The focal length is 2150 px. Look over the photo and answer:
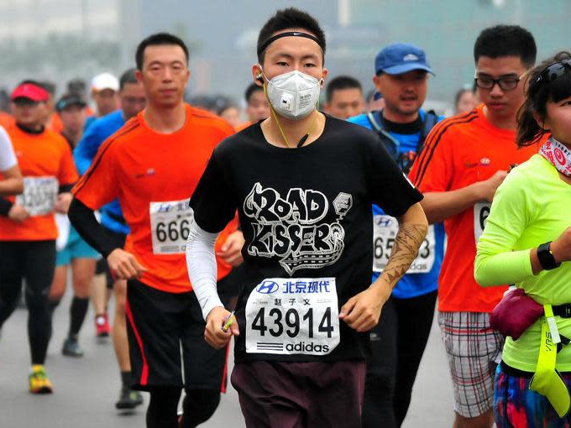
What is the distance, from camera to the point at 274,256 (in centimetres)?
774

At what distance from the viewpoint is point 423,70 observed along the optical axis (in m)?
11.6

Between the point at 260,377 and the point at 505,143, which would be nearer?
the point at 260,377

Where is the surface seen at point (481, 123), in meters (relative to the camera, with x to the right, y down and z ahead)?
(0.91, -0.42, 10.03)

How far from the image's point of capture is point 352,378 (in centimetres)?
775

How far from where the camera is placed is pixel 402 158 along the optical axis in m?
11.3

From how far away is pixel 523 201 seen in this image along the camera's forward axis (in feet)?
24.5

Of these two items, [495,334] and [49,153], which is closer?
[495,334]

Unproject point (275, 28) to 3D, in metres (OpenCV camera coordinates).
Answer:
(-0.04, -0.68, 7.95)

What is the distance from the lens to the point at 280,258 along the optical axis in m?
7.73

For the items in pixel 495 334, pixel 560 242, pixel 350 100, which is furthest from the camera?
pixel 350 100

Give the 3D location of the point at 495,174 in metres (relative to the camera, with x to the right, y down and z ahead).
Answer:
(0.93, -0.17, 9.57)

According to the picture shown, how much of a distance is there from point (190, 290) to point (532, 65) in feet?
7.45

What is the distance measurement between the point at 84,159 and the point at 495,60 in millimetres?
7267

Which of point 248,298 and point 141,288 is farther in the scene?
point 141,288

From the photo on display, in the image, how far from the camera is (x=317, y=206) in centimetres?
767

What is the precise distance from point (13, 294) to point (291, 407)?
30.1 feet

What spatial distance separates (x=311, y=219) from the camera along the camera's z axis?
7666 mm

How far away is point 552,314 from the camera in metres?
7.44

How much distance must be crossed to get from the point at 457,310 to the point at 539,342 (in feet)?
7.88

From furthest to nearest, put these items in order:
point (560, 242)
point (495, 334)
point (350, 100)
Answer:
1. point (350, 100)
2. point (495, 334)
3. point (560, 242)

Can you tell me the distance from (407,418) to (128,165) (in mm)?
3499

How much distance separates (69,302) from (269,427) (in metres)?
17.7
